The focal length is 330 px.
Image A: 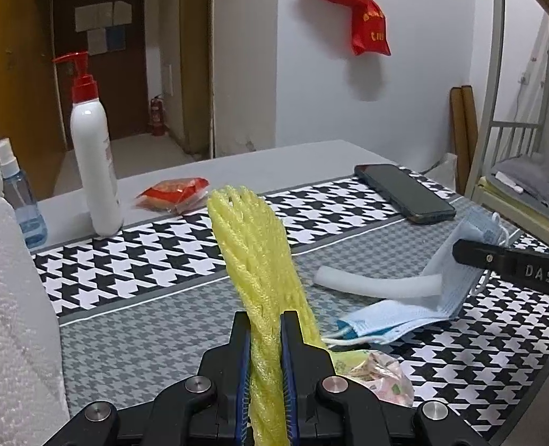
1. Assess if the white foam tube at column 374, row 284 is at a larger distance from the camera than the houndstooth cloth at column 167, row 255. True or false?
false
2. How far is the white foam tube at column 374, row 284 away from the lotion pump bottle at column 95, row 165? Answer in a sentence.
In the real scene, the white foam tube at column 374, row 284 and the lotion pump bottle at column 95, row 165 are separated by 11.1 in, point to point.
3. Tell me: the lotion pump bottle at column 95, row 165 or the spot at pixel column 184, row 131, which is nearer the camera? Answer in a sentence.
Comparing the lotion pump bottle at column 95, row 165 and the spot at pixel column 184, row 131, the smaller distance from the camera belongs to the lotion pump bottle at column 95, row 165.
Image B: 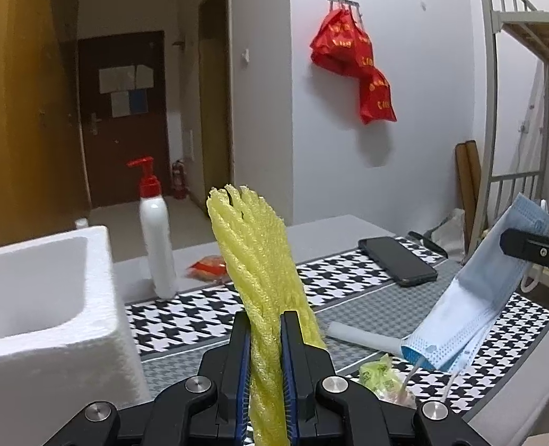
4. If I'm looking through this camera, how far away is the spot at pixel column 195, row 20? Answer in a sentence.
In this image, the depth of the spot at pixel column 195, row 20 is roughly 102.0 in.
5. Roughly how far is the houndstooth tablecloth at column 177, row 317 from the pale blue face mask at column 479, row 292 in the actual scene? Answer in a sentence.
Going straight from the houndstooth tablecloth at column 177, row 317 to the pale blue face mask at column 479, row 292 covers 13.9 in.
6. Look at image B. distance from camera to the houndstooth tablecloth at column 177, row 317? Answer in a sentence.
From where the picture was taken, the houndstooth tablecloth at column 177, row 317 is about 16.0 in away.
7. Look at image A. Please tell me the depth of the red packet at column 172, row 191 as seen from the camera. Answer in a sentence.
The red packet at column 172, row 191 is at a depth of 14.7 in.
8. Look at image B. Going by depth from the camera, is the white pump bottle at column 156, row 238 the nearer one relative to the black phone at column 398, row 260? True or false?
true
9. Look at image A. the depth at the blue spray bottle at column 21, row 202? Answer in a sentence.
Looking through the camera, the blue spray bottle at column 21, row 202 is about 11.3 in away.
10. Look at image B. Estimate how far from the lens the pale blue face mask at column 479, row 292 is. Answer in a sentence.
The distance between the camera and the pale blue face mask at column 479, row 292 comes out to 8.0 in.
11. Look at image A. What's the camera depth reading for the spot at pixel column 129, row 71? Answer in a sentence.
The camera depth at the spot at pixel column 129, row 71 is 124.1 in.
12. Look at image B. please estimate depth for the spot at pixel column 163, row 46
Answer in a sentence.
The range from the camera to the spot at pixel column 163, row 46 is 130.6 in.
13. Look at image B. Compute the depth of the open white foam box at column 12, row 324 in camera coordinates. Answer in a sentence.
The open white foam box at column 12, row 324 lies at roughly 9.0 in from the camera.
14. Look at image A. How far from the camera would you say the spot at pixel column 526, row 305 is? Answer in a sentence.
The photo places the spot at pixel column 526, row 305 at a depth of 9.5 in.
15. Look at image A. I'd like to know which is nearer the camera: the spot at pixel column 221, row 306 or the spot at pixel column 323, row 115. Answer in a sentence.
Depth-wise, of the spot at pixel column 221, row 306 and the spot at pixel column 323, row 115, the nearer is the spot at pixel column 221, row 306.
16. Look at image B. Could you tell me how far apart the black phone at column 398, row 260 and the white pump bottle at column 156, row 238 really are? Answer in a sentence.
Taking depth into account, the black phone at column 398, row 260 and the white pump bottle at column 156, row 238 are 15.3 in apart.
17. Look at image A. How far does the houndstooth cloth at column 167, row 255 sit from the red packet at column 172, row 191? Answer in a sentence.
The houndstooth cloth at column 167, row 255 lies at a distance from the red packet at column 172, row 191 of about 3.9 in.
